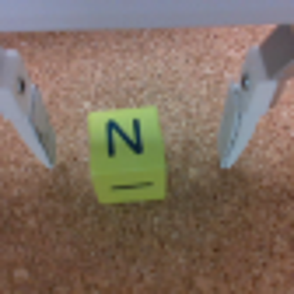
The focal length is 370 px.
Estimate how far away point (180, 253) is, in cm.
17.7
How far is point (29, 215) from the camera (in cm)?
18.9
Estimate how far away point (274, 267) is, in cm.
17.3
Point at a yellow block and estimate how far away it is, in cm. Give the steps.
Location: (127, 162)
Endpoints: (122, 109), (132, 200)
Span in the image = sqrt((132 - 122)^2 + (200 - 109)^2) = 92 px
Actual span ≈ 4.5 cm
Depth = focal length * actual span / span in the image = 370 * 4.5 / 92 = 18.1 cm
